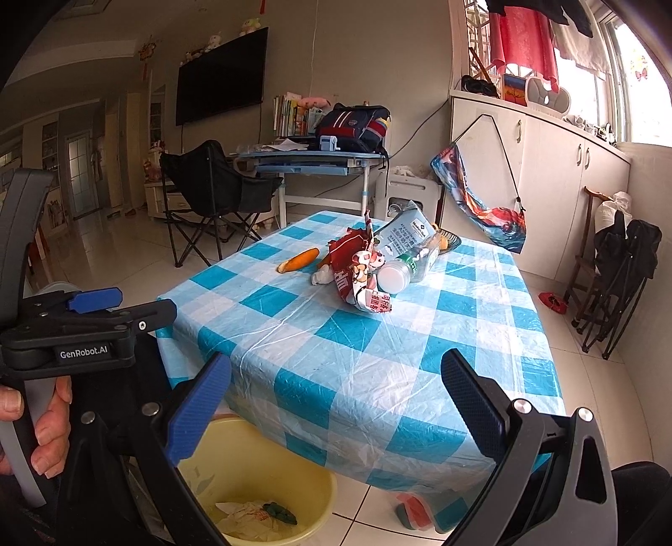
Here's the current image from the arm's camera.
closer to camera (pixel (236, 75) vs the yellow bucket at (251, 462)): The yellow bucket at (251, 462).
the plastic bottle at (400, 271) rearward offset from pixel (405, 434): 13.8 centimetres.
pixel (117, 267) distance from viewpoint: 135.9 centimetres.
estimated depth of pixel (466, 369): 8.3 centimetres.
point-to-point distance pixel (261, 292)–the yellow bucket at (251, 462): 30.5 centimetres.
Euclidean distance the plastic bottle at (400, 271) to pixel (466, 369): 23.3 centimetres.
